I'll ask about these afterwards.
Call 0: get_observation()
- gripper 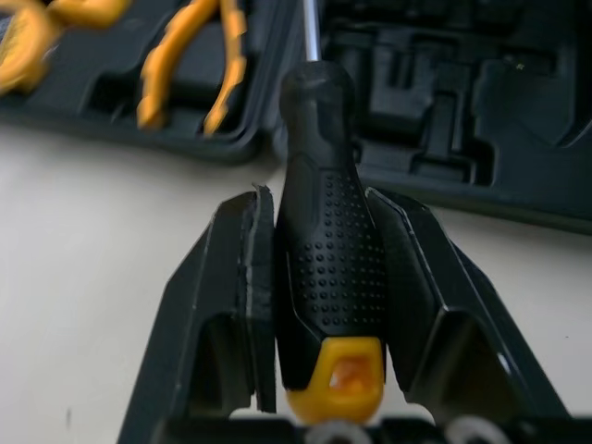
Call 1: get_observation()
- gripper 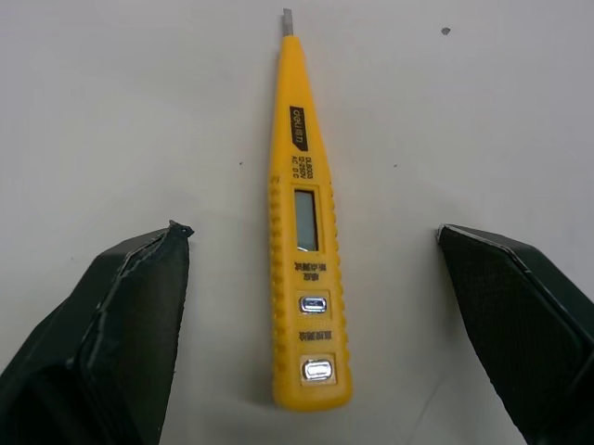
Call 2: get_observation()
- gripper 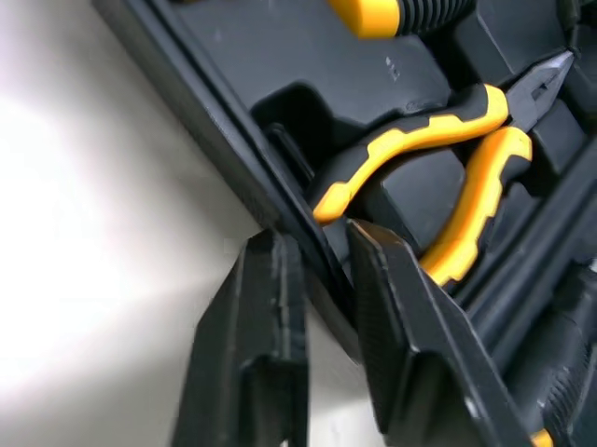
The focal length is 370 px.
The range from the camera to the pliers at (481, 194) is 12.2cm.
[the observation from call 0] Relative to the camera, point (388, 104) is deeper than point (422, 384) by 11.6cm.
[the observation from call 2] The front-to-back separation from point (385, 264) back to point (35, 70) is 2.9cm.
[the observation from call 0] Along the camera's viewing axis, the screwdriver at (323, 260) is 6.7cm out.
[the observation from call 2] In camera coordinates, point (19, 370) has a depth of 8.0cm.
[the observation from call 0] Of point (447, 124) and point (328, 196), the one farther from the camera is point (447, 124).
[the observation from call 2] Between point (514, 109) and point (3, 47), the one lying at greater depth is point (514, 109).
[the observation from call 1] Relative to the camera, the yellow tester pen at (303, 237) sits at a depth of 9.1cm.
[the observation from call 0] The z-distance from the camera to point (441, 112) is 18.0cm.
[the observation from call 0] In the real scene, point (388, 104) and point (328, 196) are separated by 12.4cm, point to point.
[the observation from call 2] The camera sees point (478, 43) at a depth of 14.6cm.
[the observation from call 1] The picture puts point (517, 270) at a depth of 6.8cm.
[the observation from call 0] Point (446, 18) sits 19.5cm from the camera.
